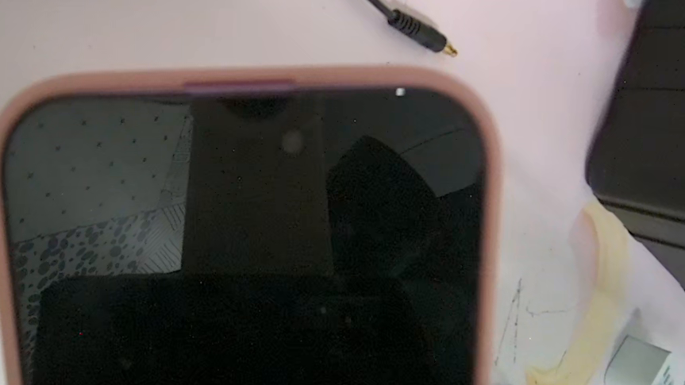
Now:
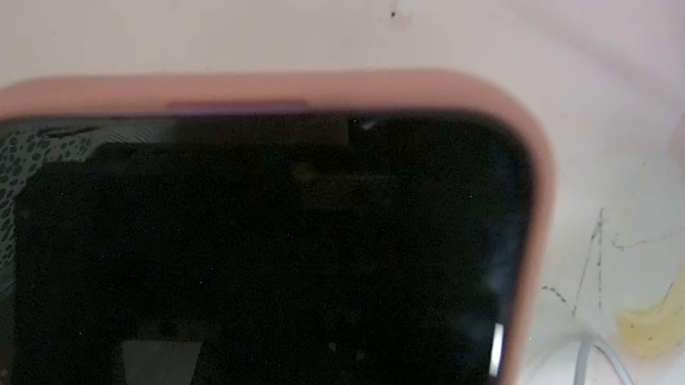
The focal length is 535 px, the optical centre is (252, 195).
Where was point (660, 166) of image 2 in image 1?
[562, 252]
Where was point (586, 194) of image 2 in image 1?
[511, 264]
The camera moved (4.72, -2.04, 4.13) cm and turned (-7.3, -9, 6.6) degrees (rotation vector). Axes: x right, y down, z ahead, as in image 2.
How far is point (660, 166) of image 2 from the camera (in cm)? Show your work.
Match in image 1: (562, 252)
Lens distortion: small
Without the rotation = (562, 252) rotated by (7.3, 9, -6.6) degrees = (687, 141)
Parallax in x = 687 − 660 = 27 px
Pixels from centre = 687 − 252 = 435 px
Depth = (focal length × move right − pixels from centre × move ahead) / parallax = (535 × 4.72 − 435 × 4.13) / 27 = (2525.2 − 1796.55) / 27 = 728.65 / 27 = 27.0 cm
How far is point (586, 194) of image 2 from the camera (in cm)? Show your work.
Match in image 1: (511, 264)
Lens distortion: small
Without the rotation = (511, 264) rotated by (7.3, 9, -6.6) degrees = (625, 161)
Parallax in x = 625 − 586 = 39 px
Pixels from centre = 625 − 252 = 373 px
Depth = (focal length × move right − pixels from centre × move ahead) / parallax = (535 × 4.72 − 373 × 4.13) / 39 = (2525.2 − 1540.49) / 39 = 984.71 / 39 = 25.2 cm
